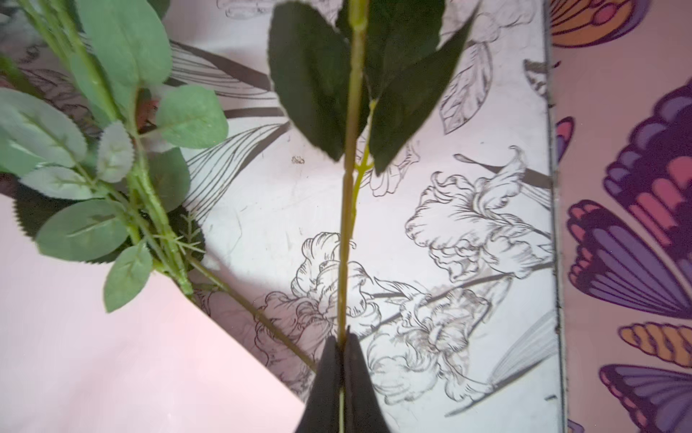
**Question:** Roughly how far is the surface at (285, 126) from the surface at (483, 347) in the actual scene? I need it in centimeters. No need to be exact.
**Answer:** 22 cm

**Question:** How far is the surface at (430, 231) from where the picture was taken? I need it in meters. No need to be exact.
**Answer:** 0.18 m

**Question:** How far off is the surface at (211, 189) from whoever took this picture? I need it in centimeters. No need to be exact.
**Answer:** 16 cm

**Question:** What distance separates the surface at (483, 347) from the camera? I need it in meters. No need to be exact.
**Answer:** 0.20 m

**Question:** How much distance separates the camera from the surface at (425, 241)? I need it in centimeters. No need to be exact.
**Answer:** 18 cm

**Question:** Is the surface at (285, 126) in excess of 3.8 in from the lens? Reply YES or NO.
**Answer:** YES

